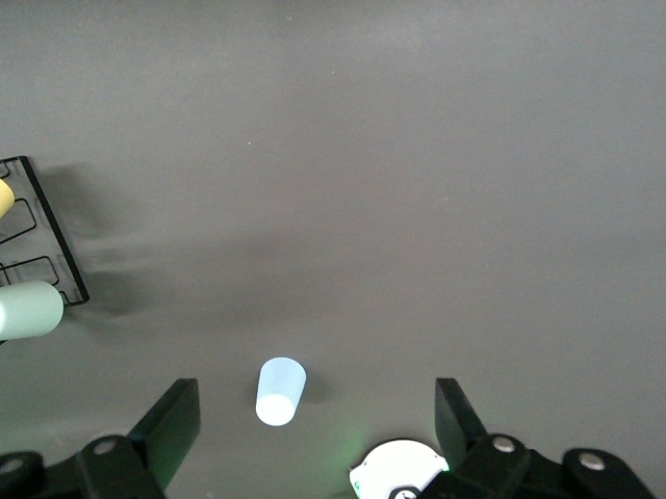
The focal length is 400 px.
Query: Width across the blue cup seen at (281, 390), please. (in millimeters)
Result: 68 mm.
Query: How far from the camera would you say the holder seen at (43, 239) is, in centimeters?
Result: 59 cm.
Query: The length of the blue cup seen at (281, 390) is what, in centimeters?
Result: 11 cm.
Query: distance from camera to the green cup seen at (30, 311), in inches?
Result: 20 in.
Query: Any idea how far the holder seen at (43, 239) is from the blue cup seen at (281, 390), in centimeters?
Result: 42 cm.
